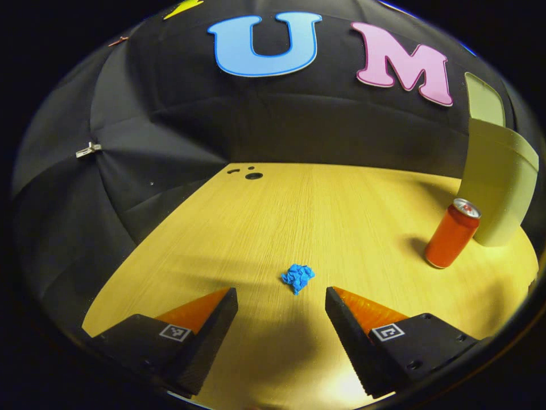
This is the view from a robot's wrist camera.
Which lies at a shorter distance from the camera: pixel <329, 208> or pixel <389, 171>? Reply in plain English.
That would be pixel <329, 208>.
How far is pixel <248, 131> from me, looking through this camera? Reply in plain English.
Its depth is about 538 mm.
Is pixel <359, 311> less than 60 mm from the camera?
no
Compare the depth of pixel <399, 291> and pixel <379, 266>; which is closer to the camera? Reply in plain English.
Pixel <399, 291> is nearer.
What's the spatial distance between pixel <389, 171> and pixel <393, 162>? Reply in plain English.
It comes to 54 mm.
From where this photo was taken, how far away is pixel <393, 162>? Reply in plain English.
Looks like 525 mm.
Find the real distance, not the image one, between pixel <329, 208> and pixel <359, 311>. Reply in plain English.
Around 290 mm.
